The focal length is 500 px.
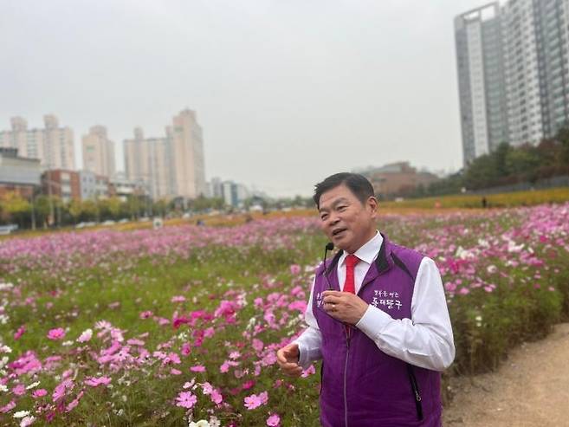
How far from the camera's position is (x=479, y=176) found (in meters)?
49.3

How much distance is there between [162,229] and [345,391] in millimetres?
19161

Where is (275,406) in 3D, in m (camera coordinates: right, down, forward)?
(-0.04, 0.96, 2.47)

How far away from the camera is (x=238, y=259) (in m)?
10.5

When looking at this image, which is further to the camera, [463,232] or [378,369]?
[463,232]

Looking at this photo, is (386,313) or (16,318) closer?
(386,313)

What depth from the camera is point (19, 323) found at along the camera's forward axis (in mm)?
6339

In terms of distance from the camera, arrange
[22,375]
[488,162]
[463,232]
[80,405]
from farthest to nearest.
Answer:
[488,162], [463,232], [22,375], [80,405]

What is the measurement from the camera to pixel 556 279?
5.04 metres

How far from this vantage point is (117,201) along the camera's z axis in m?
70.1

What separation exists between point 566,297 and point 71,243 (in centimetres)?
1307

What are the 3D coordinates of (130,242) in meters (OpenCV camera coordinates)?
(-4.43, 0.82, 14.29)

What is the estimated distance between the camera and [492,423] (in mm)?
3284

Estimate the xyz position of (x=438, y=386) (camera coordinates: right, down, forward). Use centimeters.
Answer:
(50, 56, 160)

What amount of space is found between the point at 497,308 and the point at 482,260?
1.08 metres

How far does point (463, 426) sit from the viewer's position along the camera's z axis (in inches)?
129

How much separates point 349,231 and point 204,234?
14.0m

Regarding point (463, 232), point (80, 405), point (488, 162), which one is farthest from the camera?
point (488, 162)

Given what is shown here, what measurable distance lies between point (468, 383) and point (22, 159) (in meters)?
79.0

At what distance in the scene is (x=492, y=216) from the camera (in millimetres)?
13581

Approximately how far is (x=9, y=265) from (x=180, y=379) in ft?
34.1

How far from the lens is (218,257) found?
10.9 metres

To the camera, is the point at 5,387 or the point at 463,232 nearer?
the point at 5,387
